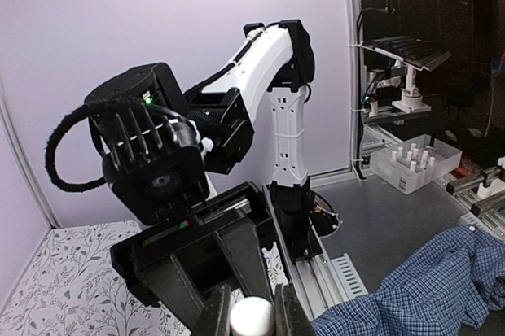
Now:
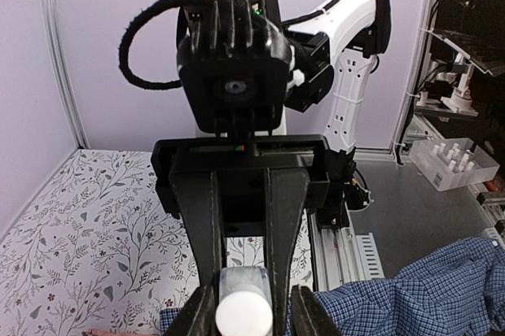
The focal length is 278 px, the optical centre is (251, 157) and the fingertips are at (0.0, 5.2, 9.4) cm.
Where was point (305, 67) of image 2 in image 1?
[216, 133]
